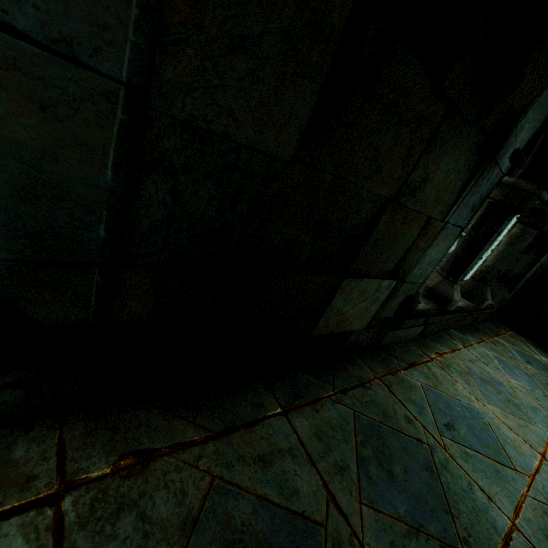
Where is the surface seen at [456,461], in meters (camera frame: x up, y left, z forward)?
(-1.04, -1.01, 1.52)

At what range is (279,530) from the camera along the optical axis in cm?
93

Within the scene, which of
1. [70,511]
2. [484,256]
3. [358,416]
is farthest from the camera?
[484,256]

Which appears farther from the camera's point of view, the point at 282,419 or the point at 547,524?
the point at 547,524

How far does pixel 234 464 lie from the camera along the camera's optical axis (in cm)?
105

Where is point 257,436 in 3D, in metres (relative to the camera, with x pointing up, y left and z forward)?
(-0.70, 0.07, 1.19)

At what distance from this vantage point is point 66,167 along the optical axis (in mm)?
575

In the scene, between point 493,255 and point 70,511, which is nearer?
point 70,511

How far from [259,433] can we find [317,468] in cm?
28

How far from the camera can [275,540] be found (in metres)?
0.91

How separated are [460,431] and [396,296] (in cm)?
93

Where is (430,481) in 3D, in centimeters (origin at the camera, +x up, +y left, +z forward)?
(-102, -76, 134)

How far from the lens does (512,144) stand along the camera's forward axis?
4.85ft

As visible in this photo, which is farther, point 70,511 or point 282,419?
point 282,419

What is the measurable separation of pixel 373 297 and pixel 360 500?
1.01 m

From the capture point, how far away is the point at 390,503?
45.9 inches

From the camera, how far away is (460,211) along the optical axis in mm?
1623

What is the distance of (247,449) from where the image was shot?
1.12m

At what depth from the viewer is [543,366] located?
347cm

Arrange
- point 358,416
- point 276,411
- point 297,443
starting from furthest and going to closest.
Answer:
point 358,416
point 276,411
point 297,443

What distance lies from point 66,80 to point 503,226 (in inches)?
118

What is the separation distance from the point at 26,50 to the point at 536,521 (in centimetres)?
256

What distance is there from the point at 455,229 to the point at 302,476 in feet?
5.36
